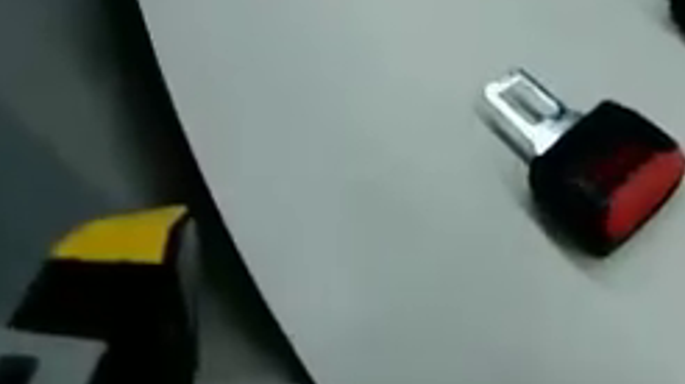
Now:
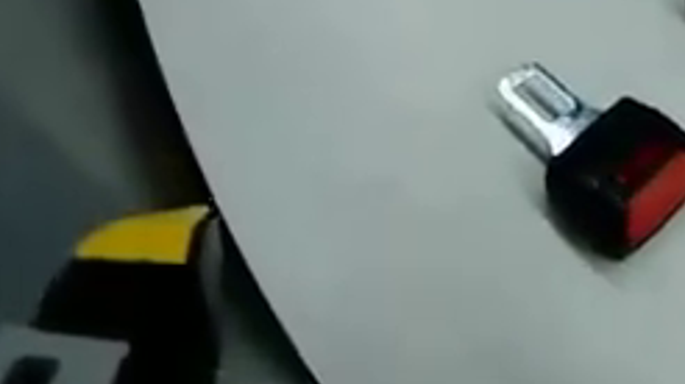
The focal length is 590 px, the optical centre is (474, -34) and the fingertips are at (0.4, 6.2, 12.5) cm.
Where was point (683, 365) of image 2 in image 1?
[667, 361]
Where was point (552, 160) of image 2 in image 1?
[535, 160]
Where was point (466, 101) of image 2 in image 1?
[453, 108]
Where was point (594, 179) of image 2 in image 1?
[577, 179]
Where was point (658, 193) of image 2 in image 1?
[638, 192]
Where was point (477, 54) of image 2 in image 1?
[464, 63]
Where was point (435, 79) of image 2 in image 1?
[424, 89]
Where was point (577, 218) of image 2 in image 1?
[561, 217]
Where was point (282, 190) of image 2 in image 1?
[278, 194]
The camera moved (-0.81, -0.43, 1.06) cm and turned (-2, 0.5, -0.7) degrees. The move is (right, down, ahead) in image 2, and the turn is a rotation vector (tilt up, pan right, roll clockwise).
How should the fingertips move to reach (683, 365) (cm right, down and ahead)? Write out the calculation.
Same point in image 1: (667, 361)
Lens distortion: too large to triangulate
Estimated depth ≈ 16.3 cm
Right of the camera ≈ 7.3 cm
Down from the camera ≈ 14.1 cm
From the fingertips = (right, down, depth) − fingertips = (7.3, 14.1, 16.3) − (0.4, 6.2, 12.5) = (6.9, 7.9, 3.8) cm
Between the fingers? no
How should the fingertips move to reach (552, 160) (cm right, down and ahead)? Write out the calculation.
Same point in image 1: (535, 160)
Lens distortion: small
Without the rotation = (535, 160) rotated by (2, -0.5, 0.7) degrees = (527, 138)
Parallax in x = 527 − 552 = -25 px
Pixels from centre = 527 − 474 = 53 px
Depth = (focal length × move right − pixels from centre × move ahead) / parallax = (590 × (-0.81) − 53 × 1.06) / (-25) = (-477.9 − 56.18) / (-25) = -534.08 / (-25) = 21.4 cm
Right of the camera ≈ 3.0 cm
Down from the camera ≈ 7.3 cm
From the fingertips = (right, down, depth) − fingertips = (3.0, 7.3, 21.4) − (0.4, 6.2, 12.5) = (2.6, 1.1, 8.9) cm
Between the fingers? no
